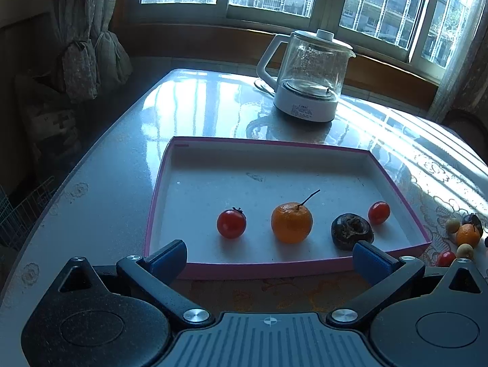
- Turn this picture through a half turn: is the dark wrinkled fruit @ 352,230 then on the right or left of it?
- left
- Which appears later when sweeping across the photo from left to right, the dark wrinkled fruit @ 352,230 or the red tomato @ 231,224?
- the dark wrinkled fruit
